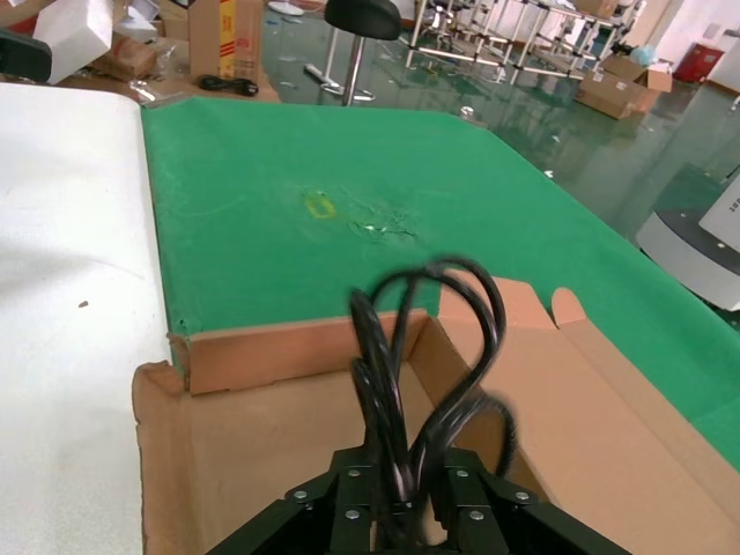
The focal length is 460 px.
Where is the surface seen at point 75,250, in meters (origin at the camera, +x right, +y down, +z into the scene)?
(-0.259, -0.026, 0.392)

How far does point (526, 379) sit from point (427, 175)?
37.6cm

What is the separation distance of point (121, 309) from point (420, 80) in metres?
3.998

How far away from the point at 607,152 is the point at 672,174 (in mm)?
501

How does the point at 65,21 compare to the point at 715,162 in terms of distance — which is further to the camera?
the point at 715,162

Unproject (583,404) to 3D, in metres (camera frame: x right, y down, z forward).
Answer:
(0.177, 0.104, 0.378)

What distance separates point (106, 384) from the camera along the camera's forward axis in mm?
305

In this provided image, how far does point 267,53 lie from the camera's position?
3.467 meters

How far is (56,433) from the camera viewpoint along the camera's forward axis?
0.273 m

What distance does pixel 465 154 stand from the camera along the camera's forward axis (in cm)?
74.0

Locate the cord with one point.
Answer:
[391, 348]

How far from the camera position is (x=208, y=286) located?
1.269 ft

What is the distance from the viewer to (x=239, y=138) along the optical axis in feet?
1.990

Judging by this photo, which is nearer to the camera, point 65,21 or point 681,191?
point 65,21

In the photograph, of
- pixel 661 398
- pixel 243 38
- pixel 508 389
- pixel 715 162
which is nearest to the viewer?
pixel 508 389

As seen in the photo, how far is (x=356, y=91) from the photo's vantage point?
3365mm

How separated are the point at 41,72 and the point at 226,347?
218 millimetres

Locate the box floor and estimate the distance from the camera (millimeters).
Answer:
(250, 445), 287 millimeters

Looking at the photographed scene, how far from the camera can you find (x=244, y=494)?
10.41 inches
